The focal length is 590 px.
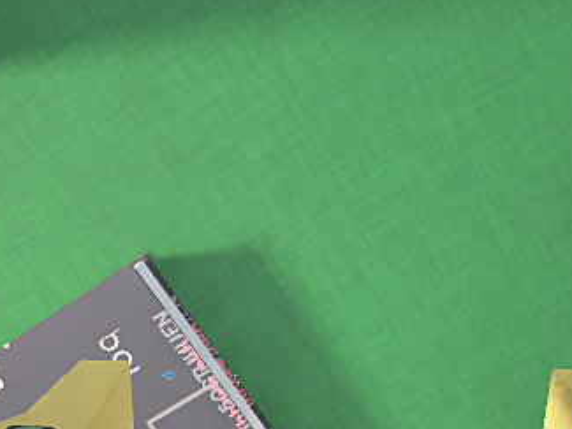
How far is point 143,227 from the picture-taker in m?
0.20

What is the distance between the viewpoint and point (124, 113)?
19.5cm

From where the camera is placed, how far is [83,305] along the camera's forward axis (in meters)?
0.19

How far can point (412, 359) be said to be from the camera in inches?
8.16

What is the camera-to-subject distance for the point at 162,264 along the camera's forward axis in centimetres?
20.4

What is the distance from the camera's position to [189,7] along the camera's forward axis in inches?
7.42

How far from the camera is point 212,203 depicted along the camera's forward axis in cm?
20.0

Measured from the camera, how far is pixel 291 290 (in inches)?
8.04

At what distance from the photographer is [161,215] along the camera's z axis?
201 millimetres
